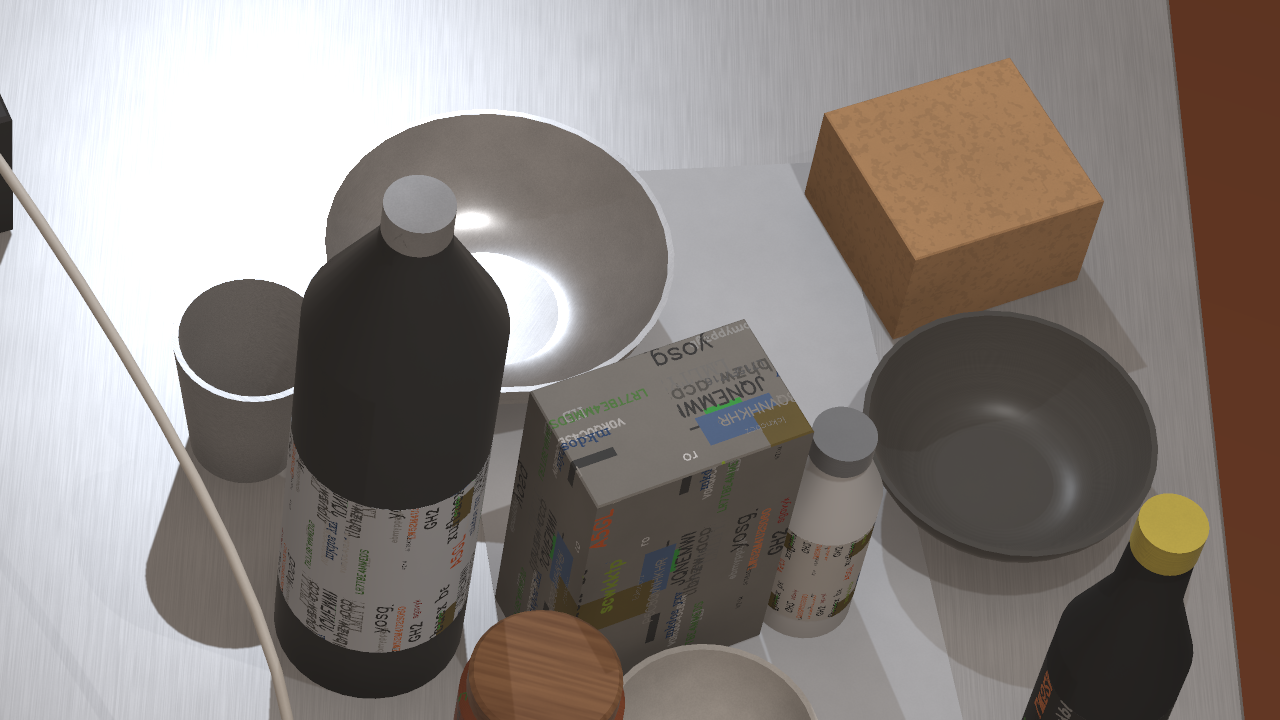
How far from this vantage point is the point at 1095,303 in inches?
80.25

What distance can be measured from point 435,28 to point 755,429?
0.422 meters

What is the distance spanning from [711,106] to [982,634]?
337 millimetres

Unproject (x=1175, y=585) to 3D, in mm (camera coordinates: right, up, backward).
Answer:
(224, -95, -1691)

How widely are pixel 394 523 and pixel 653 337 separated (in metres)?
0.292

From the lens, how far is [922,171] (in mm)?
1988

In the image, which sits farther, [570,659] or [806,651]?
[806,651]

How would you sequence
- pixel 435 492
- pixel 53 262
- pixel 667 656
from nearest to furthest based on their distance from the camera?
pixel 435 492 < pixel 667 656 < pixel 53 262

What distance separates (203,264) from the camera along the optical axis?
1.985 metres

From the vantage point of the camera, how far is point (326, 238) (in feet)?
6.360

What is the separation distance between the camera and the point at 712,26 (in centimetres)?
211.7

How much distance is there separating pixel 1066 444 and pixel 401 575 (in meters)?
0.378

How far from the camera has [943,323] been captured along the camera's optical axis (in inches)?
77.25

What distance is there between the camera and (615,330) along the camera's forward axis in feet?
6.453

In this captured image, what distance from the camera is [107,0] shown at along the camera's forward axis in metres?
2.077

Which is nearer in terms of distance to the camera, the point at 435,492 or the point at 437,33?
the point at 435,492

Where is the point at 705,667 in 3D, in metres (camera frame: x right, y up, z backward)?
(0.030, -0.141, -1.849)
